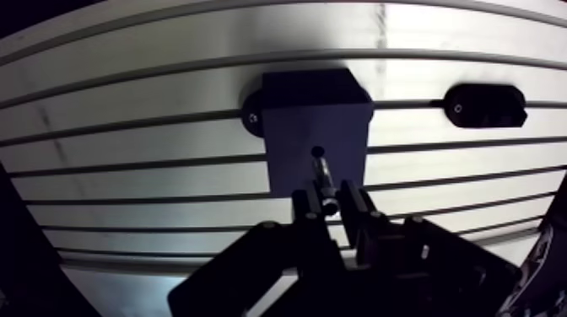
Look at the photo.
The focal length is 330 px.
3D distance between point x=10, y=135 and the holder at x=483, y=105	52 cm.
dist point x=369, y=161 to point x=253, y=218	15 cm.
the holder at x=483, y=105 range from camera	25 cm.
